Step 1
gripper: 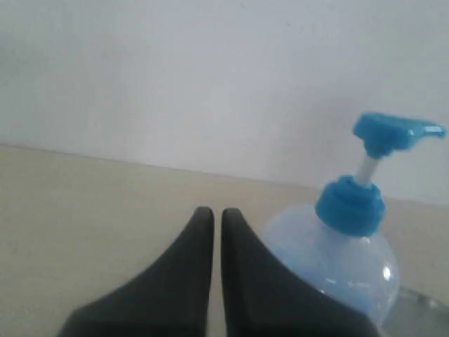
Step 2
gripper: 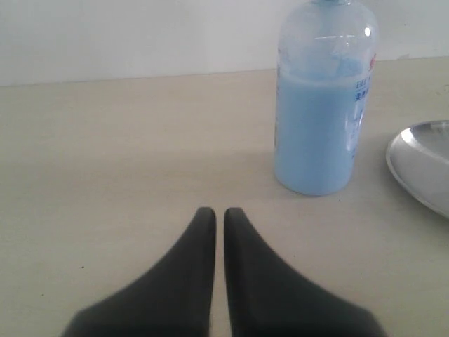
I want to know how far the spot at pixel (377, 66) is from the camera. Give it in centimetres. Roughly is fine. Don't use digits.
Sixty-four centimetres
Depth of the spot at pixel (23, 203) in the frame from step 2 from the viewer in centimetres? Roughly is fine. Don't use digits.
Thirty-nine centimetres
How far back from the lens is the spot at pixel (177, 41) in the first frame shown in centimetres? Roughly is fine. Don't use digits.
Fifty centimetres
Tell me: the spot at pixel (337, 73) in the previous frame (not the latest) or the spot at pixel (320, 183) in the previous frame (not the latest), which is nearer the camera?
The spot at pixel (337, 73) in the previous frame (not the latest)
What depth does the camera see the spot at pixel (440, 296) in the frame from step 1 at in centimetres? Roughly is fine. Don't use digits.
Forty-two centimetres
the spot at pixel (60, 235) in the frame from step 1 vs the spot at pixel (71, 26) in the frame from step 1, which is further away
The spot at pixel (71, 26) in the frame from step 1
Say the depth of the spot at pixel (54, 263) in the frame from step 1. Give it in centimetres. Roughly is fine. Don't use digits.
Thirty-seven centimetres
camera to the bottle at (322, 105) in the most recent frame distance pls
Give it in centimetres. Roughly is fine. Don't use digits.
Thirty centimetres
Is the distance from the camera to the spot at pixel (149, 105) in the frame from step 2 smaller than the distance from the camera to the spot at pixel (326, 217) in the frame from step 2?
No
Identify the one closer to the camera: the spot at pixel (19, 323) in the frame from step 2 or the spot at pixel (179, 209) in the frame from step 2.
The spot at pixel (19, 323) in the frame from step 2
